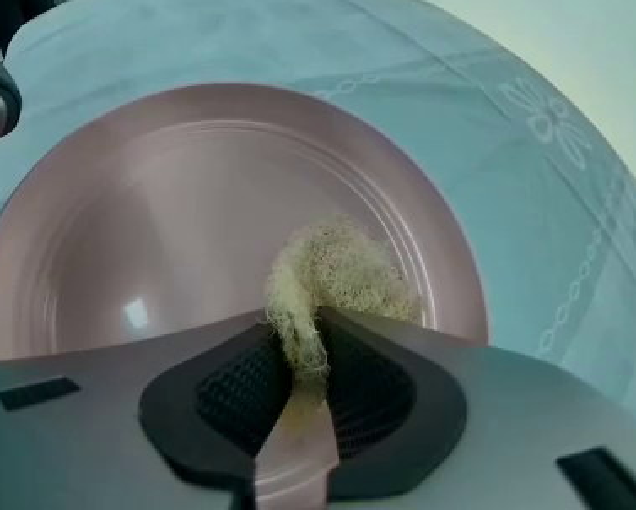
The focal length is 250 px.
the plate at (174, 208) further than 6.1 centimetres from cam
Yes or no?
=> yes
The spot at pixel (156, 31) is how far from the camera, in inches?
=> 7.5 inches
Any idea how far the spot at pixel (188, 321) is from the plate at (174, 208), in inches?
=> 2.5 inches
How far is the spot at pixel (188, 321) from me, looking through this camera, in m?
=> 0.123 metres
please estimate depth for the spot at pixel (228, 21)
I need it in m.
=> 0.208 metres
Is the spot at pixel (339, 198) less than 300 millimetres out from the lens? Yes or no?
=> yes
